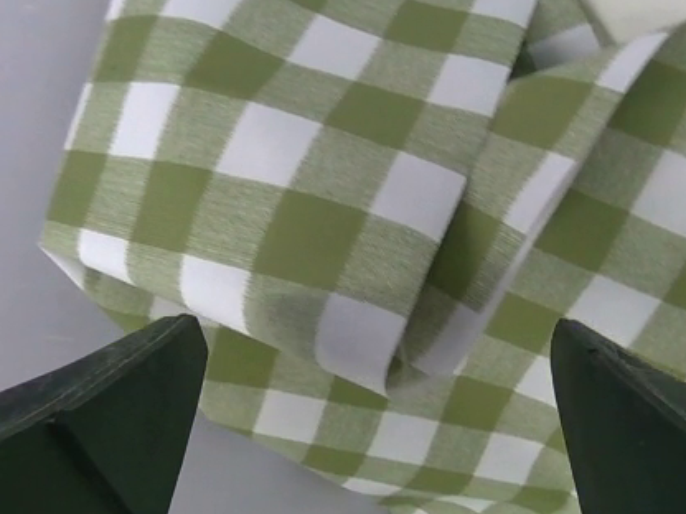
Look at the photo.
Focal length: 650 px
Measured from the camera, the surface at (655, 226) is 8 inches away.
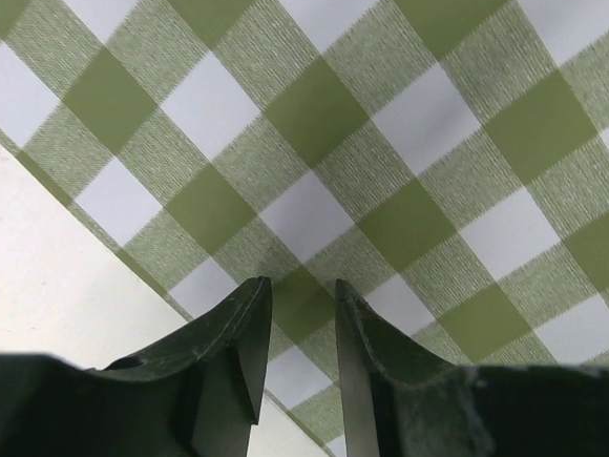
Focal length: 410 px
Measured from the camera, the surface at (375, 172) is 5 inches away.
